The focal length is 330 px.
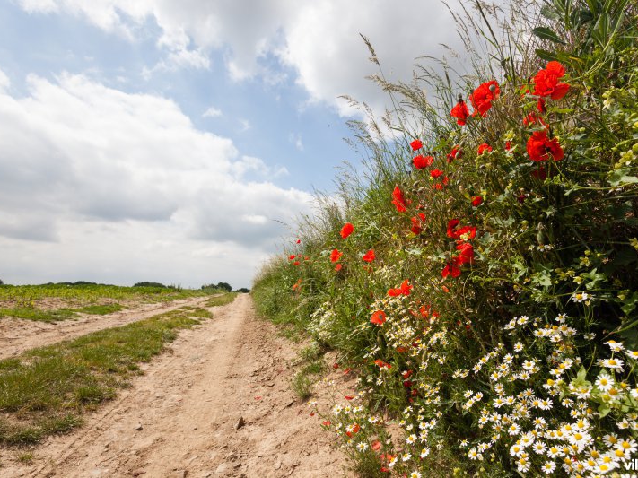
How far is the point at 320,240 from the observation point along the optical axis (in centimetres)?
793

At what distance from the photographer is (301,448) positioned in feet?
9.29

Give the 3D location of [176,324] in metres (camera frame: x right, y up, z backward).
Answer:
(-4.14, -2.49, -9.85)

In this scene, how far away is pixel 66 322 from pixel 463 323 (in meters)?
12.2

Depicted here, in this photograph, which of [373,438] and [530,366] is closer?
[530,366]

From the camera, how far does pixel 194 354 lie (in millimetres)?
7059

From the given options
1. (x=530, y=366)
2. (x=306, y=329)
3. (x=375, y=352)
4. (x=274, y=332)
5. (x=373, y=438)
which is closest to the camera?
(x=530, y=366)

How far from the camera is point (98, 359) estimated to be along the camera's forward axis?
18.9 ft

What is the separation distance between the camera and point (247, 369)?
555cm

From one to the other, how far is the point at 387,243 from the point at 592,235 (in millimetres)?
2606

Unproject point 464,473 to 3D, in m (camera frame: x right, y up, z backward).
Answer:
(0.79, -1.27, -1.74)

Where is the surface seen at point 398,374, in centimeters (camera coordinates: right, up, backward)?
(70, -118, -284)

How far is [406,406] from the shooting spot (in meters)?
2.59

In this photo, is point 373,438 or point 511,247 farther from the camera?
point 373,438

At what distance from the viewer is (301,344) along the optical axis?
562 centimetres

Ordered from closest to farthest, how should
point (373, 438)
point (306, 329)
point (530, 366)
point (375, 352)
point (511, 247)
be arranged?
point (530, 366) < point (511, 247) < point (373, 438) < point (375, 352) < point (306, 329)

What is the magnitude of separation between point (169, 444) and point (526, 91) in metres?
4.40

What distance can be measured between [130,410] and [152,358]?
94.8 inches

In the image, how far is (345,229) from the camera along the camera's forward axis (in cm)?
374

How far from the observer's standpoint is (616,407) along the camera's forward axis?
130 centimetres

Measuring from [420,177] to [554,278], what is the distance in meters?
1.63

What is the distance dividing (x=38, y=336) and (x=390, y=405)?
9505 millimetres
